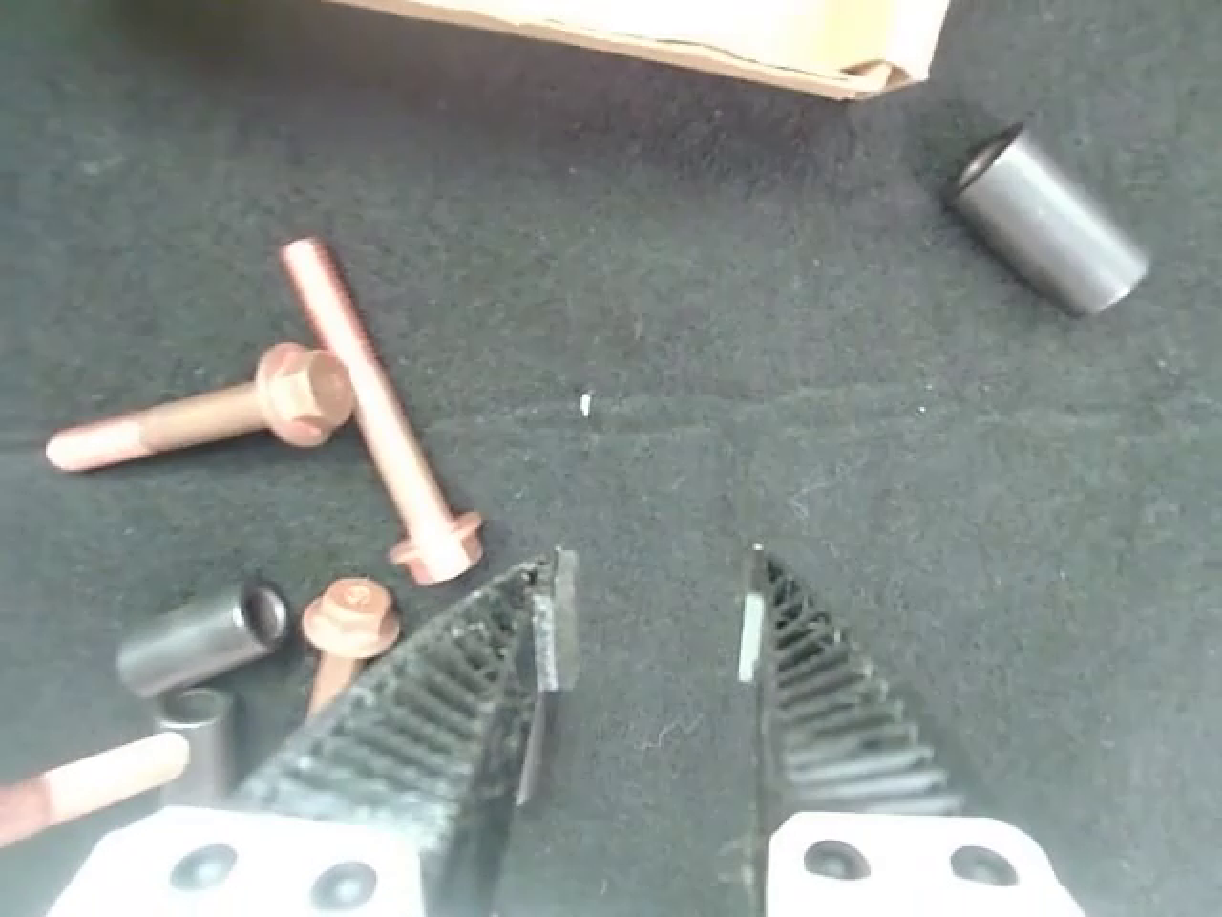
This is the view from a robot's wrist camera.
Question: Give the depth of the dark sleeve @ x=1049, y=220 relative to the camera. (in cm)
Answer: Roughly 16.2 centimeters.

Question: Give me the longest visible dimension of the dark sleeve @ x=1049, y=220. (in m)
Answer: around 0.039 meters

